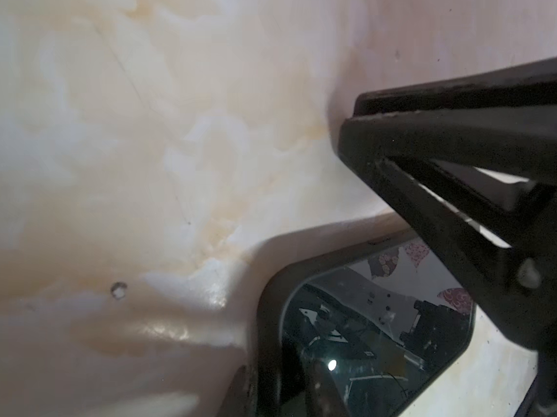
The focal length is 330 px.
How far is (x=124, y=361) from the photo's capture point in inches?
3.01

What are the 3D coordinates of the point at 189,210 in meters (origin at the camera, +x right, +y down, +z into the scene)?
(-0.022, 0.000, 0.082)

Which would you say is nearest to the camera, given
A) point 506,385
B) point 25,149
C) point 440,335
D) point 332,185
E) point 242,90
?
point 25,149

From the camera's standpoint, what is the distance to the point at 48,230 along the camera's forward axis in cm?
6.4

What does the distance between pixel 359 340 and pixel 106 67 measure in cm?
10.9

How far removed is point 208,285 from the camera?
8.8cm

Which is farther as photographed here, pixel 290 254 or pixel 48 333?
pixel 290 254

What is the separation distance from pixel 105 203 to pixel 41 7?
0.036m

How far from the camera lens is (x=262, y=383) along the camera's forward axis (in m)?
0.100

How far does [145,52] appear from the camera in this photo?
72 millimetres

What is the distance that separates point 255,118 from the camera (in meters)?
0.092

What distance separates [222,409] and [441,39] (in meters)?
0.168

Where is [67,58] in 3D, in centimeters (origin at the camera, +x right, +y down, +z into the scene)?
(-4.1, -2.7, 6.3)

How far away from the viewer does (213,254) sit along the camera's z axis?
0.288ft

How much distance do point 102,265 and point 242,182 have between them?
0.039 m

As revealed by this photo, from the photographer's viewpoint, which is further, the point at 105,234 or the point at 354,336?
the point at 354,336

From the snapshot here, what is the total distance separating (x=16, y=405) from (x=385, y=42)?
14.7 cm

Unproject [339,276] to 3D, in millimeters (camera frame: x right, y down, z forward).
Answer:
(20, 21, 110)

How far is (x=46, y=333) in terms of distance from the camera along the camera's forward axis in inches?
2.59

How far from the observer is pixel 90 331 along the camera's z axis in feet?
0.233

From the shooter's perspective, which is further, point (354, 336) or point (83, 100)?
point (354, 336)

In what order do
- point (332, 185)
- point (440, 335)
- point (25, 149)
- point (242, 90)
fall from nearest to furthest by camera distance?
point (25, 149)
point (242, 90)
point (332, 185)
point (440, 335)
